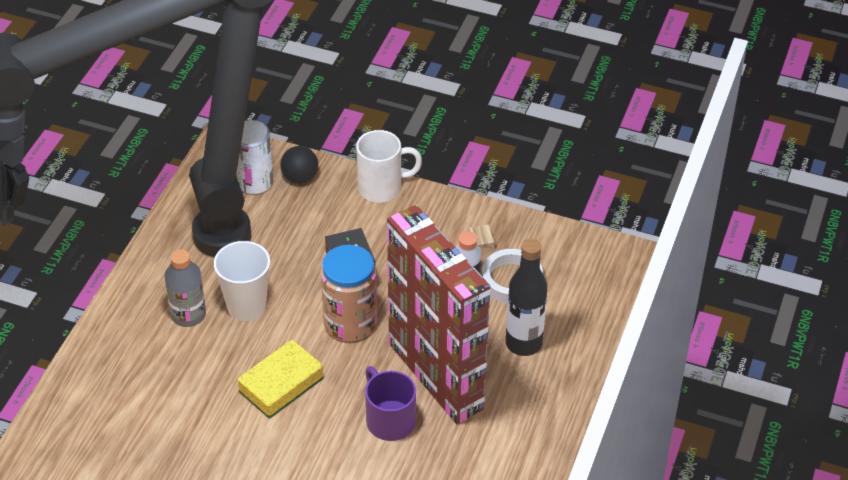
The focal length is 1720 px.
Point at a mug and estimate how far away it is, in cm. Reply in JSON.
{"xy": [390, 404], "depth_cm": 268.5}
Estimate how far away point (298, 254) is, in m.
2.90
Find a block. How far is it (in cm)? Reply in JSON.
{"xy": [483, 237], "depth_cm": 290.3}
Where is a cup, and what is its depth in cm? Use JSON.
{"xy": [243, 278], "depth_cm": 281.8}
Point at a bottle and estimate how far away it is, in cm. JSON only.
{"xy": [185, 290], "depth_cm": 272.5}
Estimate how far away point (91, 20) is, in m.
2.52
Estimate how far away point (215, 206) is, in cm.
280.7
